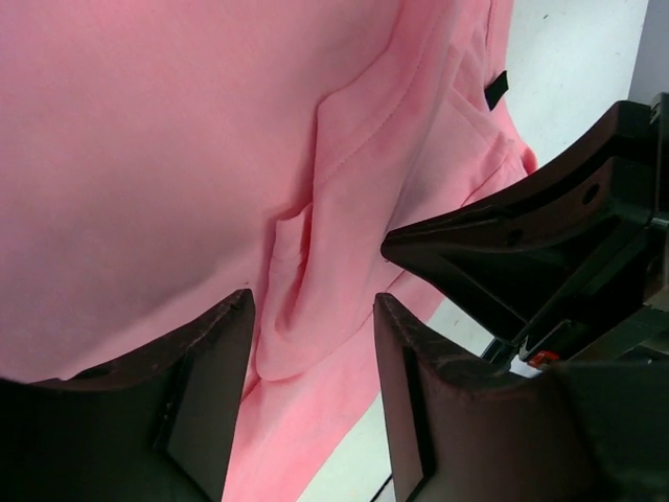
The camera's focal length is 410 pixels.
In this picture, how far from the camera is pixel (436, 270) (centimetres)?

20.5 centimetres

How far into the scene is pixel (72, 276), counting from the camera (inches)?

5.0 inches

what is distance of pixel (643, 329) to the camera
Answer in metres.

0.134 metres

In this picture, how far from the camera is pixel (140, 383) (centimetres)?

6.7 centimetres

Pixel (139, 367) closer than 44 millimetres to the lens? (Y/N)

N

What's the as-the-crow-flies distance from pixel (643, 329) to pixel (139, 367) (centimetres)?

15.1 centimetres

